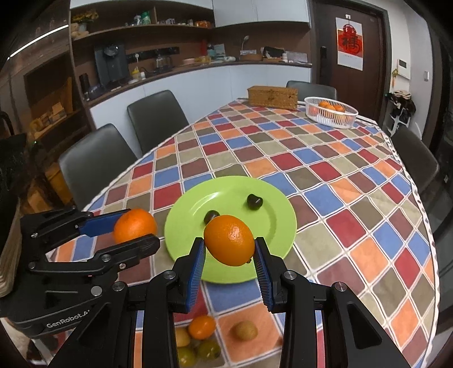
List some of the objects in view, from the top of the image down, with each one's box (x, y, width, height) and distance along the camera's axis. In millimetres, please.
- dark gray chair: [286, 80, 51, 21], 931 mm
- brown wicker box: [248, 86, 50, 24], 732 mm
- dark gray chair: [127, 90, 62, 64], 935 mm
- white plastic basket: [304, 97, 54, 32], 631 mm
- dark gray chair: [58, 124, 79, 86], 628 mm
- green plate: [164, 176, 132, 108], 281 mm
- dark cherry: [247, 194, 16, 16], 302 mm
- dark cherry: [204, 210, 16, 15], 285 mm
- small yellow fruit: [233, 321, 25, 20], 156 mm
- small yellow fruit: [175, 327, 16, 21], 151 mm

